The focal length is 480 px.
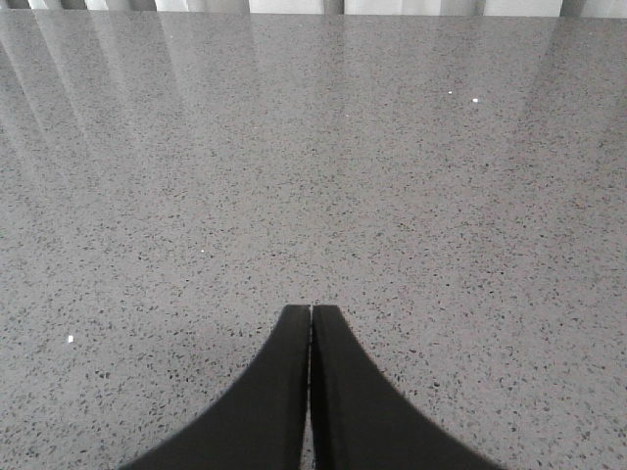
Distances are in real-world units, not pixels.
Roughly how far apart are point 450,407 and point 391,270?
0.329 ft

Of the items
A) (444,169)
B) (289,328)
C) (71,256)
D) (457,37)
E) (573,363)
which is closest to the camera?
(289,328)

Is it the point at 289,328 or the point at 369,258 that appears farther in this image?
the point at 369,258

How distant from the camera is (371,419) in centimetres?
6.8

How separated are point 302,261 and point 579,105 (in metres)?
0.337

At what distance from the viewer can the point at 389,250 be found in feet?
1.161

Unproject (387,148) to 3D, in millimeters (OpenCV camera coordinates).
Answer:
(71, -69, 443)

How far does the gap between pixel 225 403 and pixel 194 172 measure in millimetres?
371

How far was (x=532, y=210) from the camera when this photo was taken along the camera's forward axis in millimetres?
379

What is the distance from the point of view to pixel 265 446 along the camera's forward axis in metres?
0.060

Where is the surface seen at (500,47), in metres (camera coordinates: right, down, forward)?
(0.225, -0.209, 0.577)

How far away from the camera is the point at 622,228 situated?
0.362 m

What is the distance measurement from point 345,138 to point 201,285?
203 mm

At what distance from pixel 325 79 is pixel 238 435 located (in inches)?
20.05

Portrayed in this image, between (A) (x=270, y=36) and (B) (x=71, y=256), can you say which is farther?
(A) (x=270, y=36)

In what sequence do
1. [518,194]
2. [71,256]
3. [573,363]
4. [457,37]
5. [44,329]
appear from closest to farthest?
[573,363], [44,329], [71,256], [518,194], [457,37]

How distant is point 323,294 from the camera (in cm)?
32.7

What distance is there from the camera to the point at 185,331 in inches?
12.16

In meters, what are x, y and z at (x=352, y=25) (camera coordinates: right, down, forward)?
(0.055, -0.257, 0.631)

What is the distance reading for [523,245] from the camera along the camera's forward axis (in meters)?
0.353

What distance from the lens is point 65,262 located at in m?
0.354

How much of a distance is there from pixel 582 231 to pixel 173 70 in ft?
1.471

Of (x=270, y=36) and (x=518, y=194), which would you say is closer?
(x=518, y=194)
